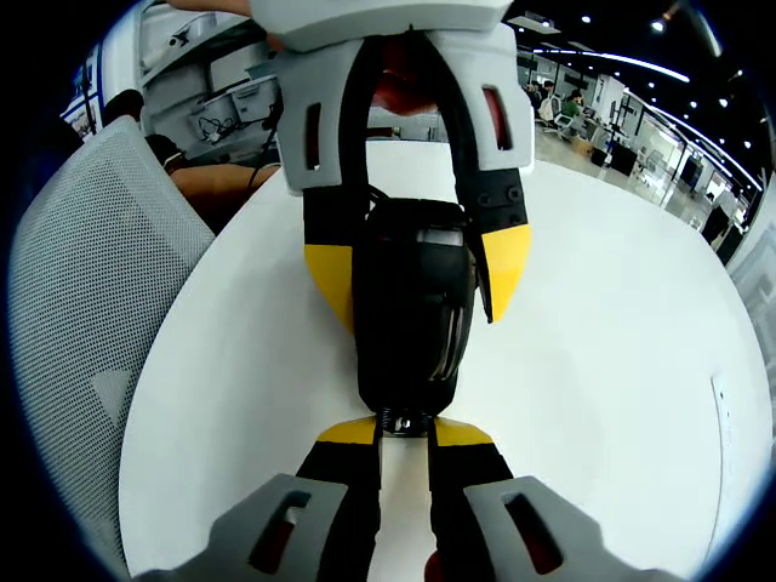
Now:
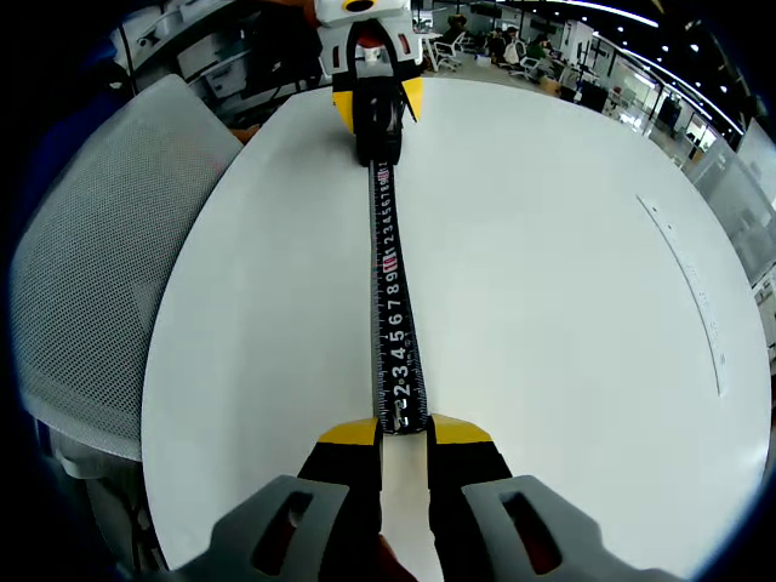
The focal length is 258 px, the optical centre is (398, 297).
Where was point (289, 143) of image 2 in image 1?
[264, 266]
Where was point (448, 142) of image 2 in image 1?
[523, 332]
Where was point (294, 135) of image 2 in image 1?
[275, 245]
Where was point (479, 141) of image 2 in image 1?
[567, 323]
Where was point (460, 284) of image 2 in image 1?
out of view
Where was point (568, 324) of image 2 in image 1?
out of view
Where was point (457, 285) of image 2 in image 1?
out of view
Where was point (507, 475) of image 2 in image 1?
on the gripper
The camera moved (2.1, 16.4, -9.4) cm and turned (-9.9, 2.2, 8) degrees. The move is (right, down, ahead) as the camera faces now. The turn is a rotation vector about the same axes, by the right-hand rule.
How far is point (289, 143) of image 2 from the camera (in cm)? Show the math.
Same point in image 1: (264, 266)
Lens distortion: too large to triangulate
Depth ≈ 27.9 cm
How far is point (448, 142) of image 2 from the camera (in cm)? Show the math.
Same point in image 1: (523, 332)
Lens distortion: too large to triangulate
Depth ≈ 25.7 cm
